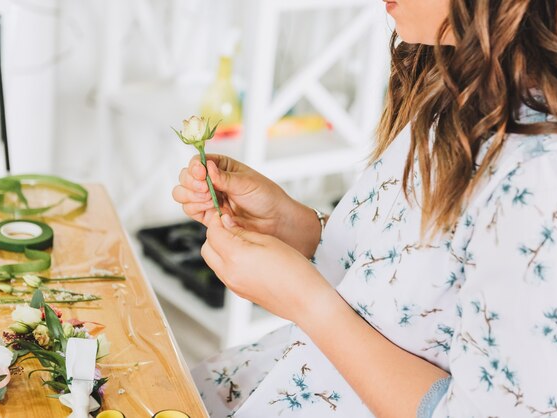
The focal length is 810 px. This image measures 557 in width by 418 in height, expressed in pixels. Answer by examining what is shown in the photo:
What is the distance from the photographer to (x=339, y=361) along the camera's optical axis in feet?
2.90

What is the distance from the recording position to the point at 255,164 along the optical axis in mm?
2009

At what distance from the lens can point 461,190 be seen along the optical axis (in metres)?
0.82

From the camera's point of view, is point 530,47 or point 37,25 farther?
point 37,25

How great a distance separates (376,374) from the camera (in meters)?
0.87

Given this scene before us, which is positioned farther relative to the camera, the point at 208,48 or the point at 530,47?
the point at 208,48

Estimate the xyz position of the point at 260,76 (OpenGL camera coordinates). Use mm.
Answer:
(-43, 315, -1918)

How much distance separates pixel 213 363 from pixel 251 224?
8.3 inches

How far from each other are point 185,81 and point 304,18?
411 millimetres

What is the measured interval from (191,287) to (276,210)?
122 cm

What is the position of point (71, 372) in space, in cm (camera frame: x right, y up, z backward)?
(-21, -17, -82)

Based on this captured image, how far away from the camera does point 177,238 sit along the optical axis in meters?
2.46

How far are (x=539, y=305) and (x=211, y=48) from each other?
6.40ft

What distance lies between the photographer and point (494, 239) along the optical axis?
2.51 ft

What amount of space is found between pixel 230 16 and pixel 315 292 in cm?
178

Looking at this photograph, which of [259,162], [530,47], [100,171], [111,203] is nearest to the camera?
[530,47]

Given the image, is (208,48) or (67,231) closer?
(67,231)

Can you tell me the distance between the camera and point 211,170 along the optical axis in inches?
41.7

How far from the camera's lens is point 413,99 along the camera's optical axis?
104 cm

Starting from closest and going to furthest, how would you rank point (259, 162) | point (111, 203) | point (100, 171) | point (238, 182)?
point (238, 182)
point (111, 203)
point (259, 162)
point (100, 171)

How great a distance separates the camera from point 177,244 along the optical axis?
8.05 ft

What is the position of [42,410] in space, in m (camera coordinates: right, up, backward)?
(-0.24, -0.20, -0.81)

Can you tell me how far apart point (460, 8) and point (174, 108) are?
1523mm
